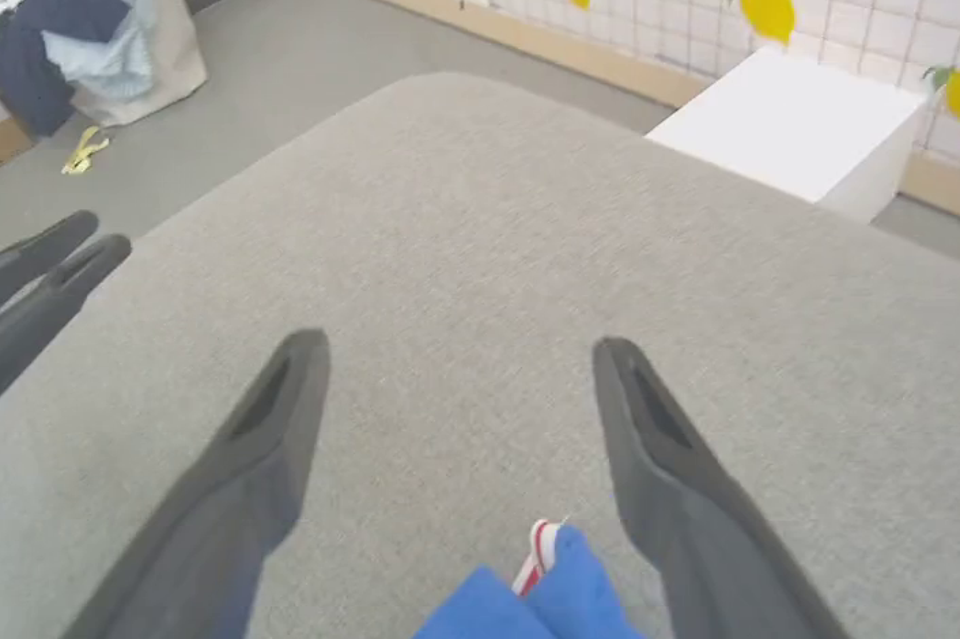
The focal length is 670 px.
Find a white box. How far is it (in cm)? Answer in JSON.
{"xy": [800, 125], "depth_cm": 78.0}
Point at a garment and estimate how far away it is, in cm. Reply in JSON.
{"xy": [75, 10], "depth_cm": 133.1}
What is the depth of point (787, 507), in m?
0.274
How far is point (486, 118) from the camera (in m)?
0.545
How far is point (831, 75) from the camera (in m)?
0.832
